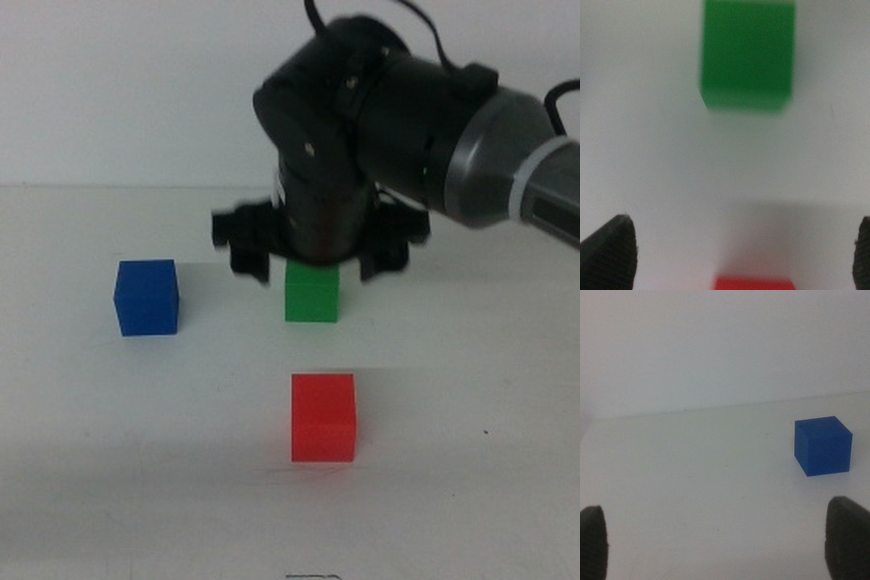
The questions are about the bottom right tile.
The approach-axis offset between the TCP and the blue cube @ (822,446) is 287 mm.
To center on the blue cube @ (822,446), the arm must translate right.
